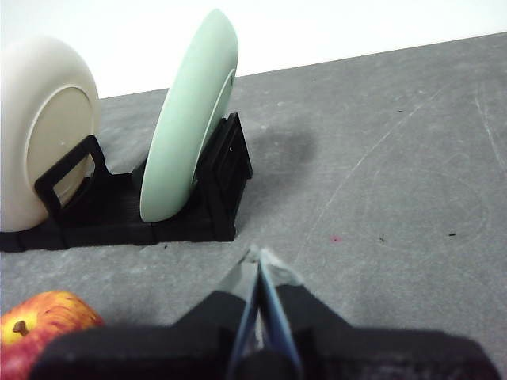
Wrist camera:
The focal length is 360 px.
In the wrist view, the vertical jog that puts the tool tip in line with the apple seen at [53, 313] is seven centimetres down.
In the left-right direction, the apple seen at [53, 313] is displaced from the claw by twelve centimetres to the left.
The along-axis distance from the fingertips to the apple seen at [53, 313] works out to five centimetres.
